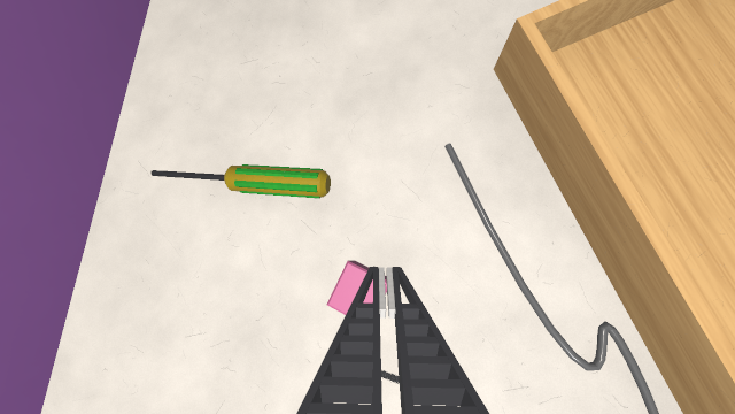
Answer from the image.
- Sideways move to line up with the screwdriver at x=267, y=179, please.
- The lateral shift required before the jaws line up with the screwdriver at x=267, y=179 is 8 cm left.
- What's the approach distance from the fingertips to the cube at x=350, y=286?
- Counting only the direction the gripper points, the cube at x=350, y=286 is ahead of the jaw tips by 3 cm.
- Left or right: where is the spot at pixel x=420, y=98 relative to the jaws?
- The spot at pixel x=420, y=98 lies to the gripper's right.
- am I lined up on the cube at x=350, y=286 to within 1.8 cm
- nope
